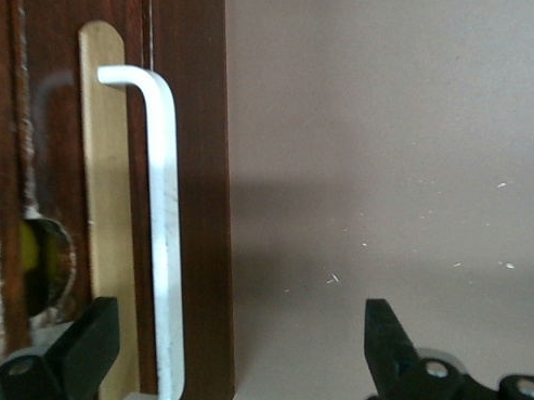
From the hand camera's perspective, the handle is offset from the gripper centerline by 3.1 cm down.
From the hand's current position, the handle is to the left.
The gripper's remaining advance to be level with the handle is 1.8 cm.
